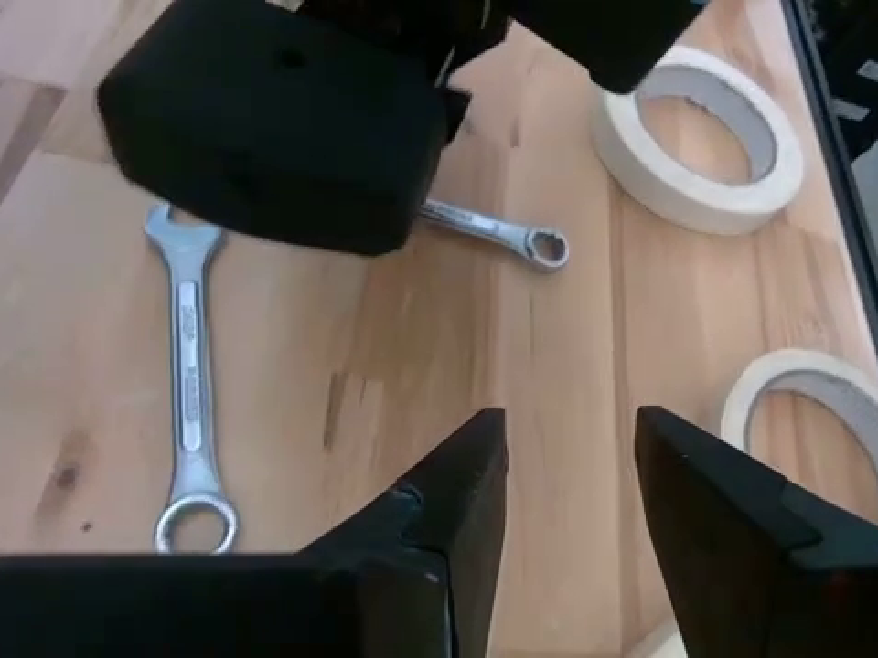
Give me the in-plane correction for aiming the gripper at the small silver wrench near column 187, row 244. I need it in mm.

Left 125 mm / up 15 mm

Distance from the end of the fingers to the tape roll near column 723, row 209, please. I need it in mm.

198 mm

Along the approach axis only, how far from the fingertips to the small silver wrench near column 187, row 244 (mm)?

105 mm

